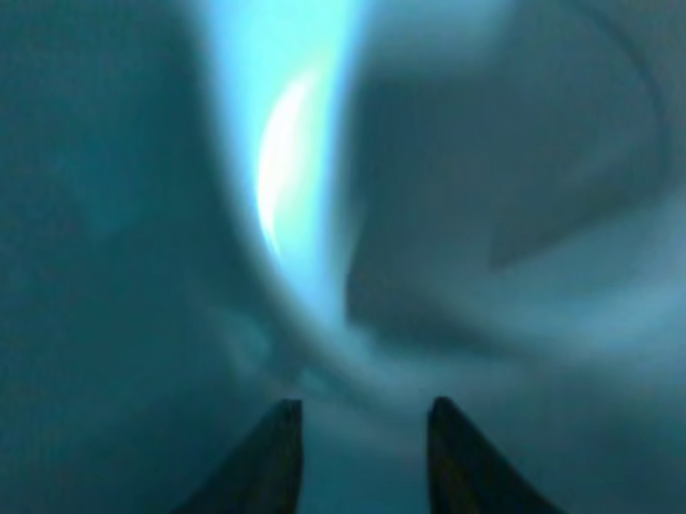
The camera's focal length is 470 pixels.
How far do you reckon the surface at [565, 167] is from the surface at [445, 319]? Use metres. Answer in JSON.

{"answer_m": 0.050}

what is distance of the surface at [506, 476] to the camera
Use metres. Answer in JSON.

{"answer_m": 0.061}

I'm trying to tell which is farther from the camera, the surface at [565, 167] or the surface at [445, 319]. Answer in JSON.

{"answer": "surface at [445, 319]"}

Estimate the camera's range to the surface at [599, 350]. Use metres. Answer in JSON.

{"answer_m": 0.132}

